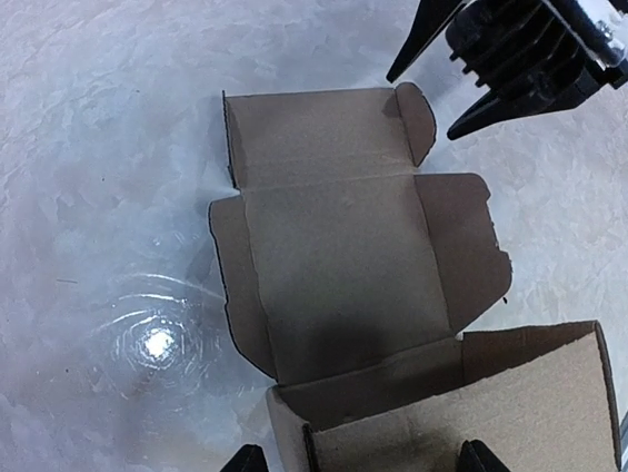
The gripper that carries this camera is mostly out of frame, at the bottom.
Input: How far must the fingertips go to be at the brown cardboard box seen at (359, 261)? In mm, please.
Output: 129
